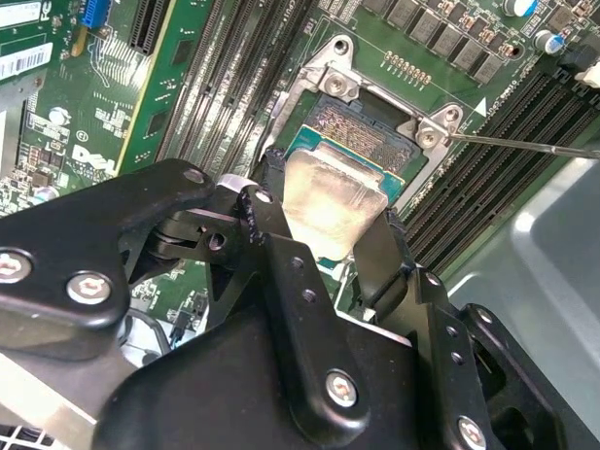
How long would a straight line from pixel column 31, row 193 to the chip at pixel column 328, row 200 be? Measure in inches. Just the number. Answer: 5.9
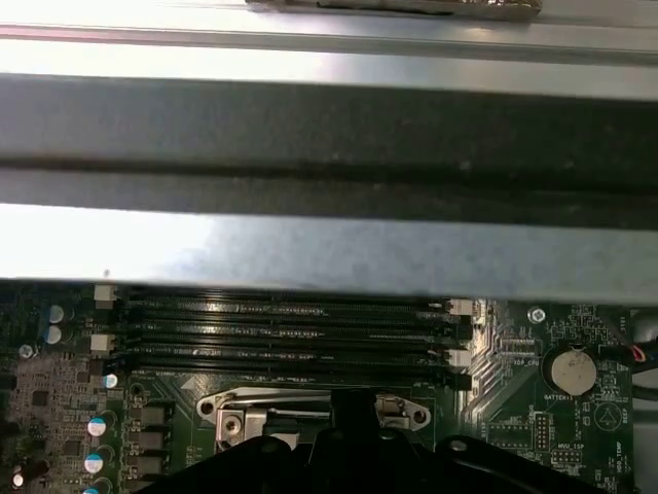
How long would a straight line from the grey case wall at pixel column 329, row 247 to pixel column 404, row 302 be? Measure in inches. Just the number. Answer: 5.9
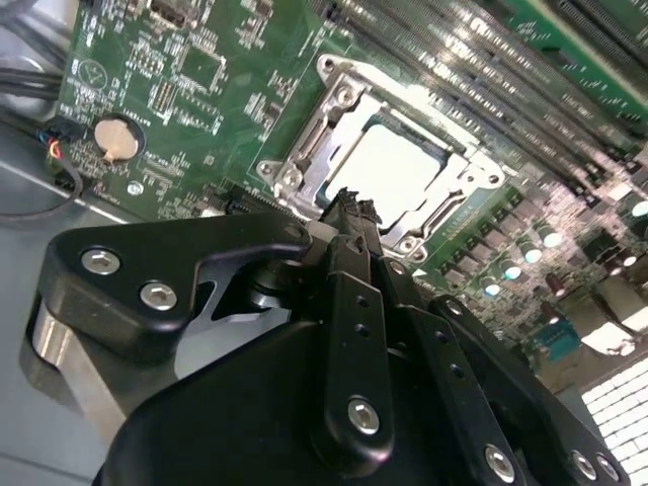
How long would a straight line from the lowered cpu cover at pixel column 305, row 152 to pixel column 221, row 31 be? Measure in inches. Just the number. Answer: 2.3
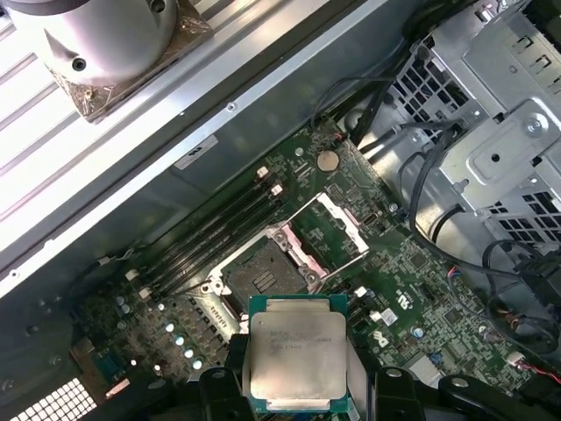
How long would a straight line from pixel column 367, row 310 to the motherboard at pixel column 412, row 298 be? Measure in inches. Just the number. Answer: 1.8
